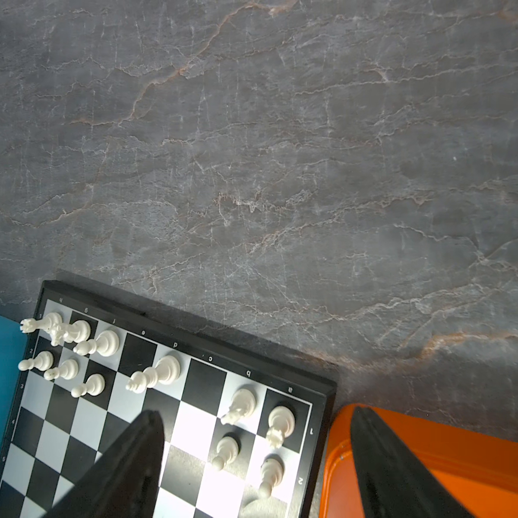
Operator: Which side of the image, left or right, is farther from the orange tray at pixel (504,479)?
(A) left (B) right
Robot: (A) left
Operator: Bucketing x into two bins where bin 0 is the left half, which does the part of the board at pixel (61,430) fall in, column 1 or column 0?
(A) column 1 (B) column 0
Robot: (B) column 0
